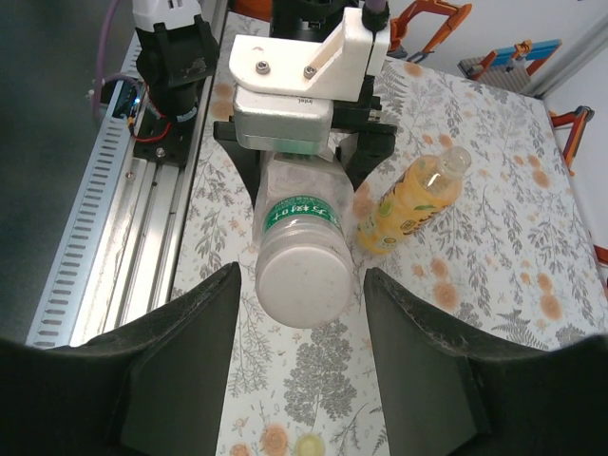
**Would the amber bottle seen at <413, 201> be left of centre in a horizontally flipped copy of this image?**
yes

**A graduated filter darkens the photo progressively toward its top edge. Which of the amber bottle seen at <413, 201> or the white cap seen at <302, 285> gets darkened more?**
the amber bottle

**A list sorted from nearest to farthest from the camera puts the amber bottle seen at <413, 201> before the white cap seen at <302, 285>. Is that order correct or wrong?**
wrong

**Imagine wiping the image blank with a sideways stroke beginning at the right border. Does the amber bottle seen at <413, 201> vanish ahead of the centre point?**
yes

